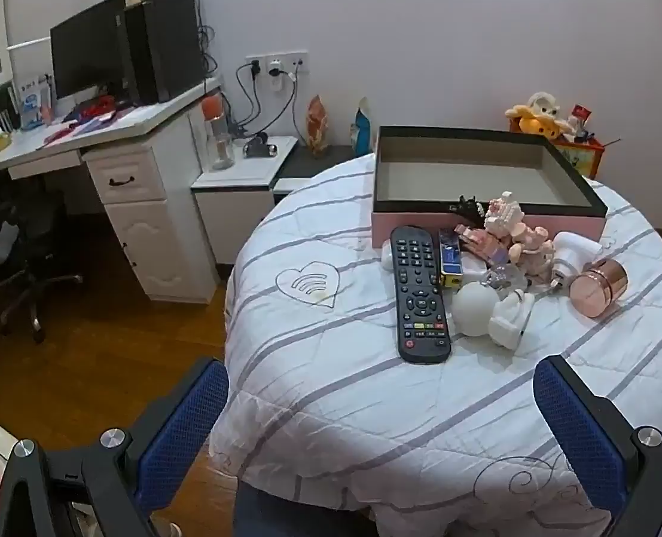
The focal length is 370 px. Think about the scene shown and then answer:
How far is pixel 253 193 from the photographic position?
1.181m

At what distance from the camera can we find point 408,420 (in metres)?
0.253

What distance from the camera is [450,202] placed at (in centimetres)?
36.6

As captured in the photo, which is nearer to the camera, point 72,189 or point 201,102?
point 201,102

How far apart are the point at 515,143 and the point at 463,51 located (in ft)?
2.726

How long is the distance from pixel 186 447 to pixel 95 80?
1.689m

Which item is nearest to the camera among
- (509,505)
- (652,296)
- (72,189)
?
(509,505)

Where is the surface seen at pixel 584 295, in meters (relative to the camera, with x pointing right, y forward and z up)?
(0.243, 0.295, -0.030)

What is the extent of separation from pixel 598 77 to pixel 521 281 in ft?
4.357

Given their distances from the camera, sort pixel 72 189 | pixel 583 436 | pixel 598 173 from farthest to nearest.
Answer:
1. pixel 72 189
2. pixel 598 173
3. pixel 583 436

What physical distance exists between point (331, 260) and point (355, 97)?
110.2 centimetres

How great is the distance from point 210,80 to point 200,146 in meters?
0.293

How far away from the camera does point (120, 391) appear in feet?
3.597

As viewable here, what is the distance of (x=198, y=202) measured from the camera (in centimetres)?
123.8

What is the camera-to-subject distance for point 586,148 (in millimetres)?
999

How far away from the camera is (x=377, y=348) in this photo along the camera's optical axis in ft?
0.998

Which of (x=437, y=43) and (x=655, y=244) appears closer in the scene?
(x=655, y=244)

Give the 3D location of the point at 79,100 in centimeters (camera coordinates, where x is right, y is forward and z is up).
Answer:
(-124.0, 133.0, 77.3)

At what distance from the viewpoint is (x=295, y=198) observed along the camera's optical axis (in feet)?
1.662

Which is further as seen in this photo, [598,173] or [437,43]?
[598,173]

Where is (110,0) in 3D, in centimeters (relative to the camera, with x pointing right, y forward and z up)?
(-91.3, 95.4, 101.1)

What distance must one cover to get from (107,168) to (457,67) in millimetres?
1259

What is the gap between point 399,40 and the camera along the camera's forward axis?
111.9 cm
